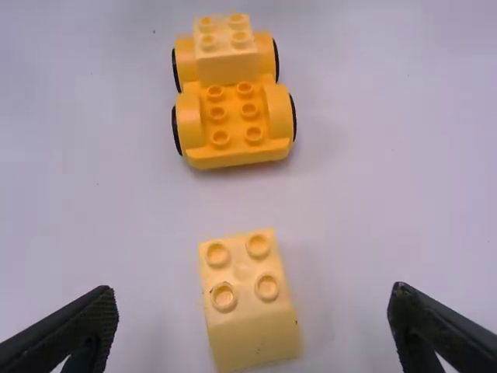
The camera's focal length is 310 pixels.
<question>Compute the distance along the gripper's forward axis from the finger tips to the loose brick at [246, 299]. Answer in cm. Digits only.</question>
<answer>1.2</answer>
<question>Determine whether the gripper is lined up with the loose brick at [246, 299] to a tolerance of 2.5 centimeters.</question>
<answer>yes</answer>
